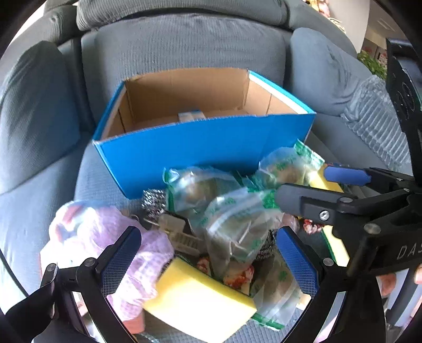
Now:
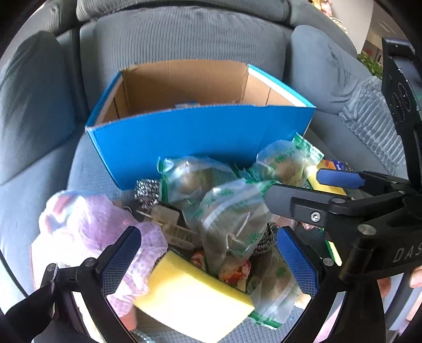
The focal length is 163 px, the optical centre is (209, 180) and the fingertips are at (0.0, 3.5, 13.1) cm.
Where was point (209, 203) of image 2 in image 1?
[213, 212]
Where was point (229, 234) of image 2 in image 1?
[232, 241]
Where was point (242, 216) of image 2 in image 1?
[244, 224]
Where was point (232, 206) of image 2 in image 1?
[234, 215]
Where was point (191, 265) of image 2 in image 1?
[197, 270]
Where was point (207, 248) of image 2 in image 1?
[212, 255]
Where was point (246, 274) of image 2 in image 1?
[250, 278]
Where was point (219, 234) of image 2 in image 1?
[223, 242]
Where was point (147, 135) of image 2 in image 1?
[152, 147]
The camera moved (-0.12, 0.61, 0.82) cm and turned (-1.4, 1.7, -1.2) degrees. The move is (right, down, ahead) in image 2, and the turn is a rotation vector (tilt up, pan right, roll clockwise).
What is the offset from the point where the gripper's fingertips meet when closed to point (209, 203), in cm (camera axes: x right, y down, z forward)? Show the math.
Same point in image 1: (213, 212)
Lens distortion: small
Without the rotation = (213, 212) rotated by (1.4, -1.7, 1.2) degrees = (208, 208)
Parallax in y = 208 - 203 = 5 px, too small to triangulate
Depth ≈ 15.3 cm
Right of the camera = (x - centre x) * depth / focal length = (209 - 209) * 15.3 / 163 = 0.0 cm
Down from the camera = (y - centre y) * depth / focal length = (203 - 180) * 15.3 / 163 = 2.2 cm
Offset = (right, down, depth) - fingertips = (0.0, 2.2, 15.3) - (0.0, 3.5, 13.1) = (0.0, -1.3, 2.2) cm
Between the fingers? no
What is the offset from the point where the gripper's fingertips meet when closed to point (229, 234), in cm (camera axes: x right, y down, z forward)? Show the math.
Same point in image 1: (232, 241)
Lens distortion: small
Without the rotation = (232, 241) rotated by (1.4, -1.7, 1.2) degrees = (226, 237)
Parallax in x = 226 - 229 = -3 px, too small to triangulate
Depth ≈ 12.5 cm
Right of the camera ≈ 1.6 cm
Down from the camera ≈ 4.3 cm
Offset = (right, down, depth) - fingertips = (1.6, 4.3, 12.5) - (0.0, 3.5, 13.1) = (1.6, 0.8, -0.6) cm
Between the fingers? yes
